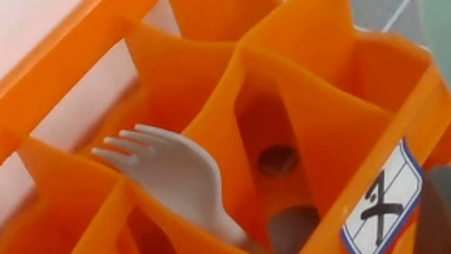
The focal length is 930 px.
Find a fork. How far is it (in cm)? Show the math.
Pixel: (166, 164)
Edges: (177, 213), (215, 161)
Apparent size = sqrt((215 - 177)^2 + (213 - 161)^2) = 64 px
Physical size: about 2.1 cm
Depth = focal length * physical size / apparent size = 930 * 2.1 / 64 = 30.5 cm
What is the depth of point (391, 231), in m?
0.285
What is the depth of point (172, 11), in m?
0.396
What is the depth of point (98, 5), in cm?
36.7
